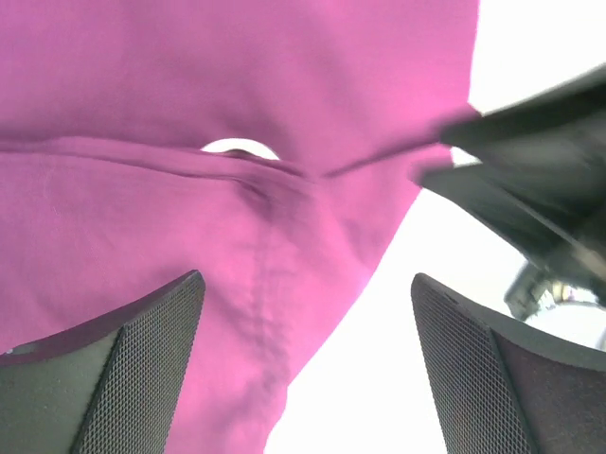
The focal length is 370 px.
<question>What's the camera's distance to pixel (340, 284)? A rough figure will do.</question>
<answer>0.32 m or so.</answer>
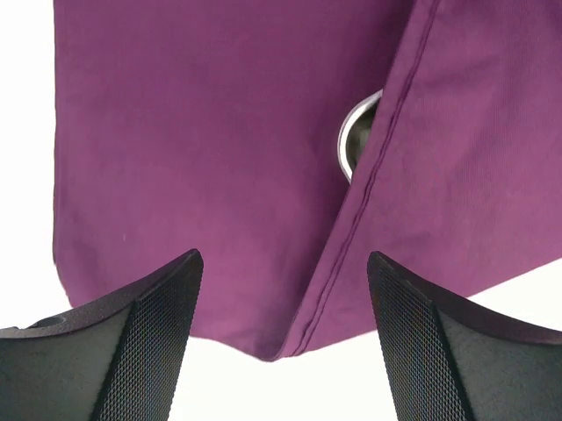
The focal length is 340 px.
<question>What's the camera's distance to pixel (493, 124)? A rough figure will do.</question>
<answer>0.24 m or so.</answer>
